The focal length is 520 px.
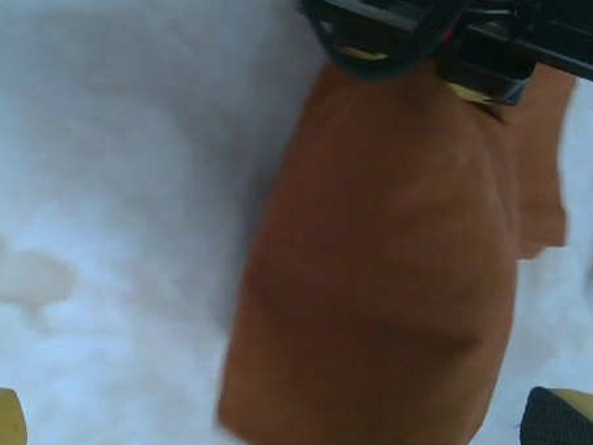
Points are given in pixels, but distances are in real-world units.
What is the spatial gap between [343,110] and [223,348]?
12.0cm

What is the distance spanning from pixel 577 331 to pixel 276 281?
32.3cm

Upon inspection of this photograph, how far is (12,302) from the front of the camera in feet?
0.607

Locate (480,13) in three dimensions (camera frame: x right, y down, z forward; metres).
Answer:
(0.047, -0.053, 0.133)

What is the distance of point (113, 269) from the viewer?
0.672 feet

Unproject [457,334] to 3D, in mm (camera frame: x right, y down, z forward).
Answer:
(49, 34, 160)

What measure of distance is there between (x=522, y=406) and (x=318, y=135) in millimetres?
286

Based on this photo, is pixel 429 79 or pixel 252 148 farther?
pixel 252 148

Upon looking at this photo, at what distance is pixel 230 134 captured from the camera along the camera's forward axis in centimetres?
22.8

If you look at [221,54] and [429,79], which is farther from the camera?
[221,54]

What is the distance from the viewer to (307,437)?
167mm

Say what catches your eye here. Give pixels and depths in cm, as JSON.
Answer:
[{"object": "long pants", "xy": [378, 317], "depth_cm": 16.7}]

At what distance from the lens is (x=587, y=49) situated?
0.133m

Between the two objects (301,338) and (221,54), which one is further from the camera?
(221,54)

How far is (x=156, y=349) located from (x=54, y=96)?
4.34 inches

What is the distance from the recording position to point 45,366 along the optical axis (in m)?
0.193

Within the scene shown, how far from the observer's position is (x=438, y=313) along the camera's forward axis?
0.162m

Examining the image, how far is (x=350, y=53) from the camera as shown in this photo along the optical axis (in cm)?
17.6
